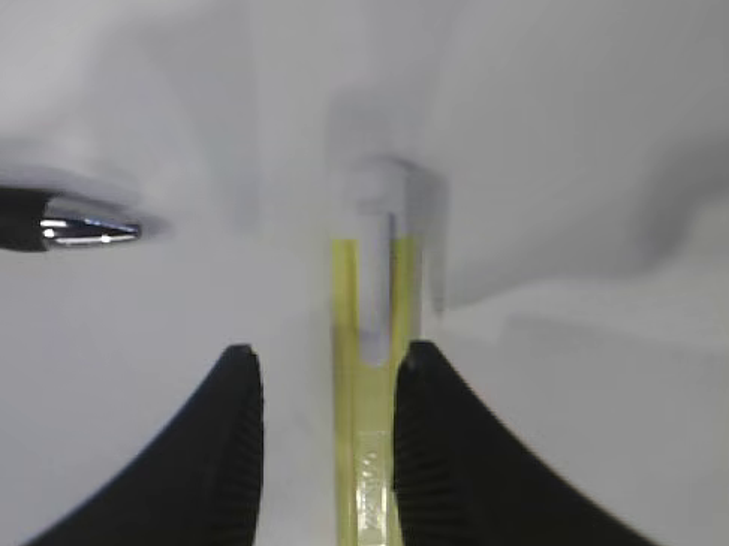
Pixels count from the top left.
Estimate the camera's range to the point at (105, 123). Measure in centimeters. 13.1 cm
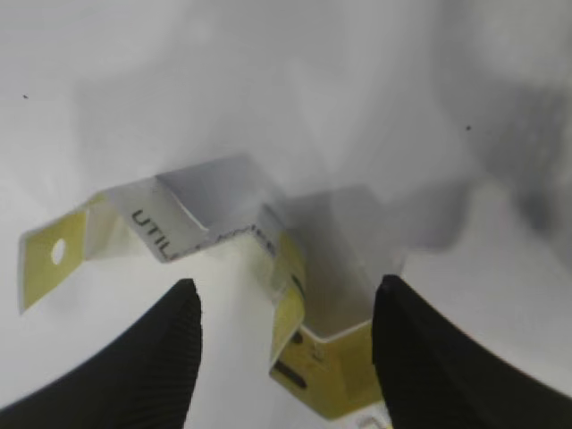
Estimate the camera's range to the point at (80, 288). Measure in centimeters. 15.2 cm
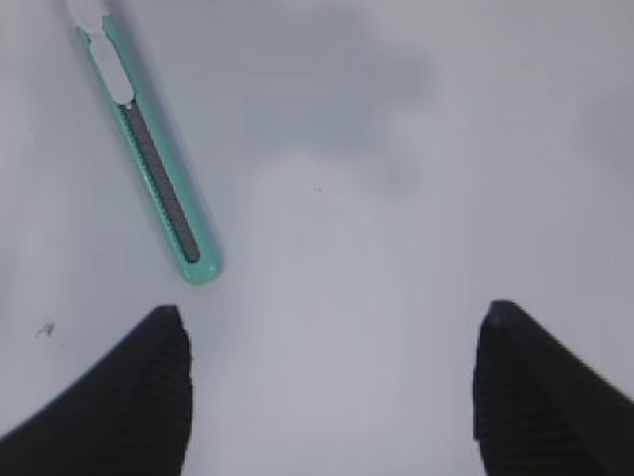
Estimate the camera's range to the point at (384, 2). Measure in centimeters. 29.1 cm
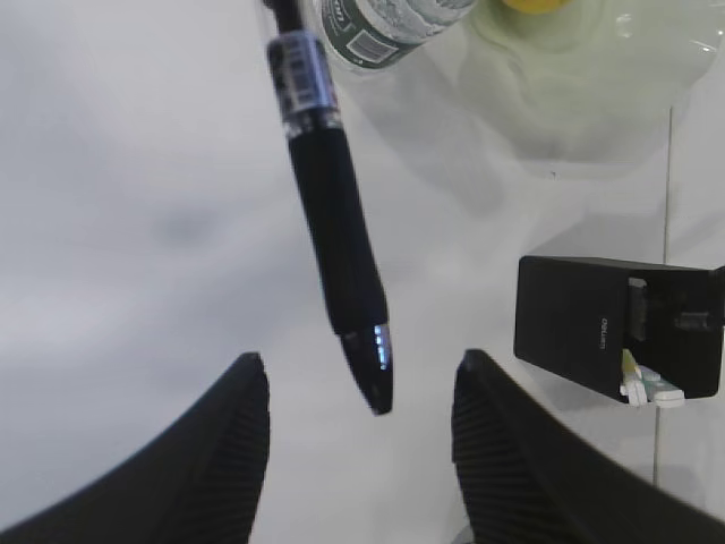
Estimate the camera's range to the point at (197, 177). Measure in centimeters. 33.0 cm
